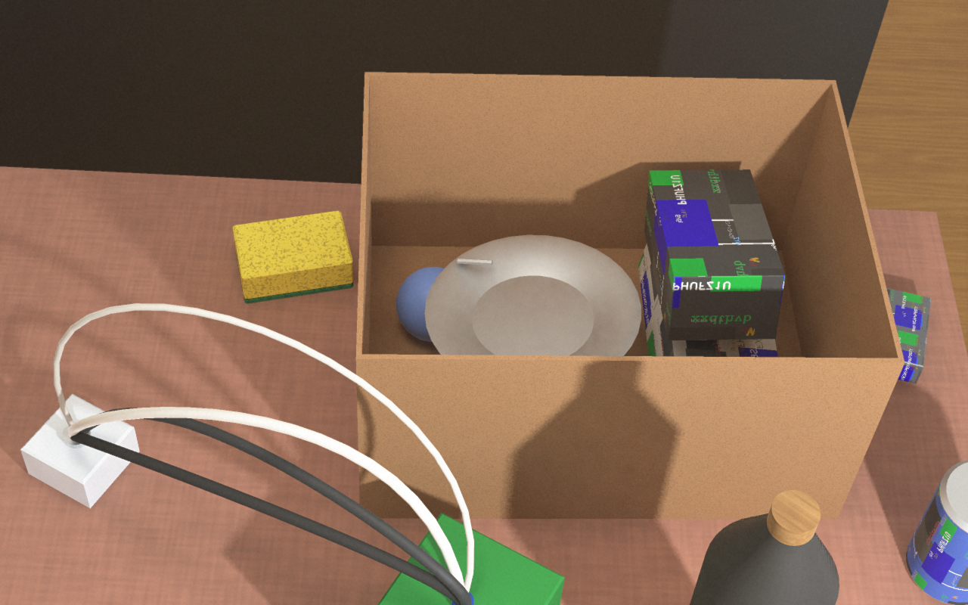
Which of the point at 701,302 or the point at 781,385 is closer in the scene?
the point at 781,385

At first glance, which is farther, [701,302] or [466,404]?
[701,302]

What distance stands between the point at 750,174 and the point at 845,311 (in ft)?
0.538

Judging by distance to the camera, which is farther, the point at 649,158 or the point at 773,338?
the point at 649,158

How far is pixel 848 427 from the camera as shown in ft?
3.948

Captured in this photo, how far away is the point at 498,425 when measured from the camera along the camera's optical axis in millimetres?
1188

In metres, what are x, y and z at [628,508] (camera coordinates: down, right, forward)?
(0.170, 0.119, 1.288)

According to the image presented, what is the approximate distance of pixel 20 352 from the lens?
1378 millimetres

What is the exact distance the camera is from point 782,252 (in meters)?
1.490

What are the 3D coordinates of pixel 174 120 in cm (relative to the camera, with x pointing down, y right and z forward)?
(-22.8, -38.9, 195.7)

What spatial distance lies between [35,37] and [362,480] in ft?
2.887

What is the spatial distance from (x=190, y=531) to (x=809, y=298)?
1.886 feet

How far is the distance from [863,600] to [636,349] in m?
0.300

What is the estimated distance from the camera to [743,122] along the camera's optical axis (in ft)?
4.457

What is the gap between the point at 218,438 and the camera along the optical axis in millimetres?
1159

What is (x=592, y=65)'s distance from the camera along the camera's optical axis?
1871 millimetres

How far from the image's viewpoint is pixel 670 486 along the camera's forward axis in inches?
49.72
